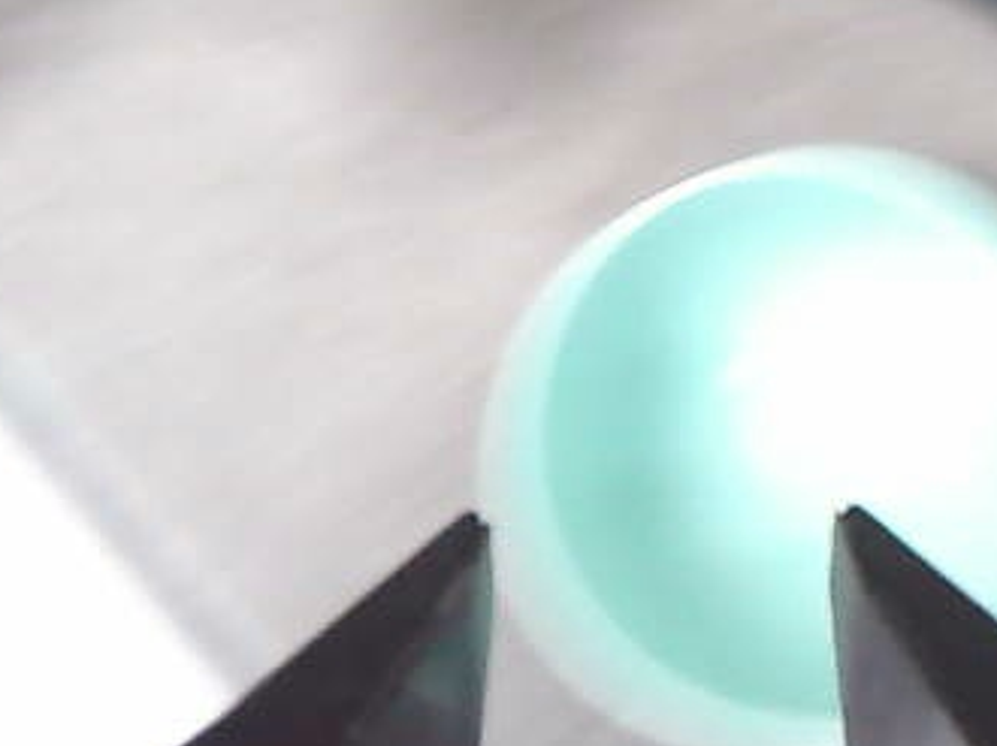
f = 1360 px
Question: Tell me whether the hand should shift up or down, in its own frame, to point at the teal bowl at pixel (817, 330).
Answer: down

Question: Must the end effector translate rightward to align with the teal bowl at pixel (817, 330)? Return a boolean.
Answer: true

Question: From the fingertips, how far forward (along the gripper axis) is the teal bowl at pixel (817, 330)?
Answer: 19.5 centimetres

